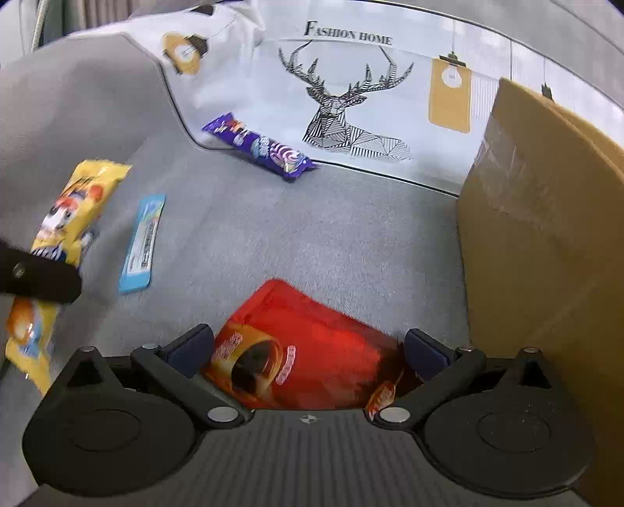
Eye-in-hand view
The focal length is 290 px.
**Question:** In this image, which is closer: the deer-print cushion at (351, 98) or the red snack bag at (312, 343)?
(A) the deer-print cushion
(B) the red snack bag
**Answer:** B

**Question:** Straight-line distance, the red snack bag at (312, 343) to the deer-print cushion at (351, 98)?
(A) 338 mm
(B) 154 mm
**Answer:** A

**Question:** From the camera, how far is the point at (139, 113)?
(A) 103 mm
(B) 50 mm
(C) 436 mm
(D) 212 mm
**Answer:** D

